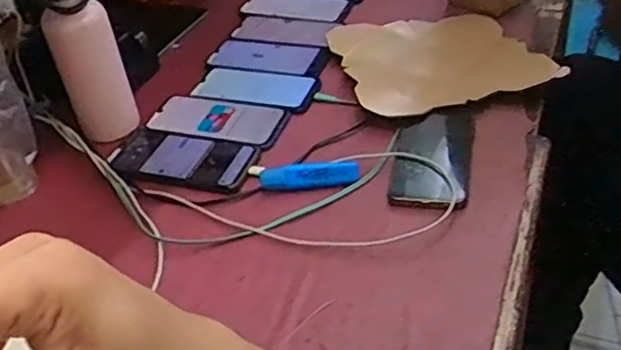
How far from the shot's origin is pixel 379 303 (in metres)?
0.577

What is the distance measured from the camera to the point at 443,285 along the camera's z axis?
0.589m

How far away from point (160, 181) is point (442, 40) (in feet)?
1.391

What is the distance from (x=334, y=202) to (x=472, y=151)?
158 mm

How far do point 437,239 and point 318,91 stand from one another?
0.311 meters

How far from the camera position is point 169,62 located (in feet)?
3.100

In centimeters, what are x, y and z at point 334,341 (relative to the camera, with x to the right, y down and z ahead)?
(2.0, 13.9, 55.5)

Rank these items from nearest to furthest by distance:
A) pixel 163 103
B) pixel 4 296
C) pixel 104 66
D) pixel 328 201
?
pixel 4 296 → pixel 328 201 → pixel 104 66 → pixel 163 103

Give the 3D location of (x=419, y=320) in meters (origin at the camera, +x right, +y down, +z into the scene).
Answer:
(0.091, 0.123, 0.559)

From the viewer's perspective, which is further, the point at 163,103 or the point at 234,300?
the point at 163,103

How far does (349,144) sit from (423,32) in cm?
25.8

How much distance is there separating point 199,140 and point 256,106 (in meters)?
0.088

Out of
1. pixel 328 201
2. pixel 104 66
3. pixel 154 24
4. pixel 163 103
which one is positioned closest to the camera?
pixel 328 201

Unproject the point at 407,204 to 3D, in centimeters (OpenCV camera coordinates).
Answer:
(9.8, 3.0, 66.9)

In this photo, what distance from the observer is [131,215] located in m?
0.707

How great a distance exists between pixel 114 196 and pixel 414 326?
364 mm

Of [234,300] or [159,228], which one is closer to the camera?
[234,300]

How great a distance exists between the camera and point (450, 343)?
54.2 centimetres

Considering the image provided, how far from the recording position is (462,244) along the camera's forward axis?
2.043 feet

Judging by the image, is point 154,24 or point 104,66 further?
point 154,24

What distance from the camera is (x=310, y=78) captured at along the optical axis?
0.876 metres

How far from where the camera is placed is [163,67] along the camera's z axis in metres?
0.938

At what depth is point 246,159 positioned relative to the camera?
751 mm
